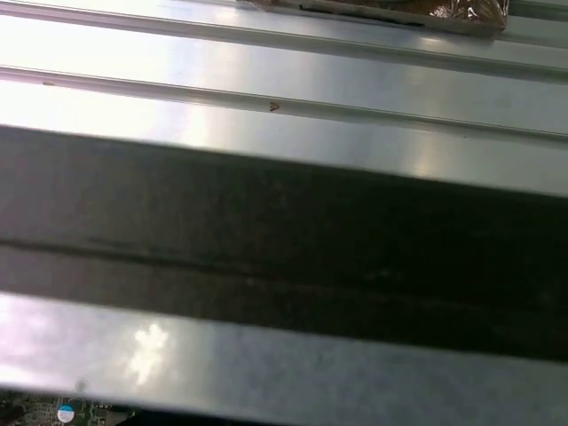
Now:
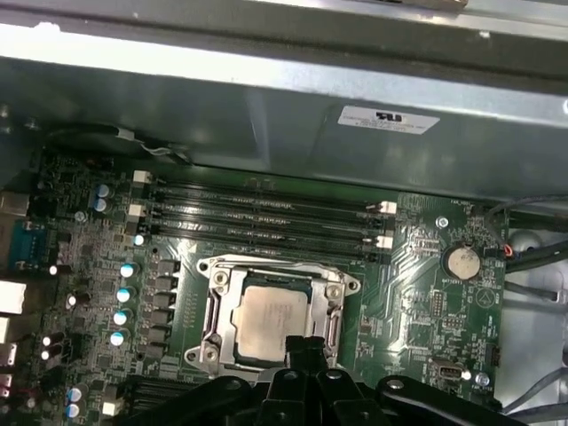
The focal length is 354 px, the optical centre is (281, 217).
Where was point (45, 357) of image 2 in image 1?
out of view
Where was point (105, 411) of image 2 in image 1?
out of view
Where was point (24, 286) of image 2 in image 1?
out of view
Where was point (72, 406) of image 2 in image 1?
out of view
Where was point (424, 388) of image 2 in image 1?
on the gripper
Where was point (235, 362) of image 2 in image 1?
out of view
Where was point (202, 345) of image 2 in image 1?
out of view
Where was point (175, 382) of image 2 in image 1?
out of view
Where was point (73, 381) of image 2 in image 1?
out of view
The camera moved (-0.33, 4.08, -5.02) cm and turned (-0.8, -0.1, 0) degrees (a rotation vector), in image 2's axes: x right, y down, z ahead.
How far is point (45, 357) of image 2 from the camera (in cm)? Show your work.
Same point in image 1: out of view, so can't triangulate
Depth by eye ≈ 20.5 cm
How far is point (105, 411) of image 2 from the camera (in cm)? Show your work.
Same point in image 1: out of view, so can't triangulate
Depth by eye ≈ 19.7 cm
